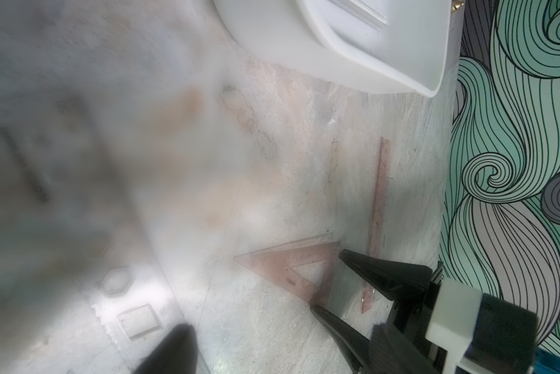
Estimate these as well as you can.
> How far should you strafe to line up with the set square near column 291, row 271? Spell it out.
right: six millimetres
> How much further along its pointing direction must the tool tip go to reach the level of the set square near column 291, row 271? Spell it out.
one hundred millimetres
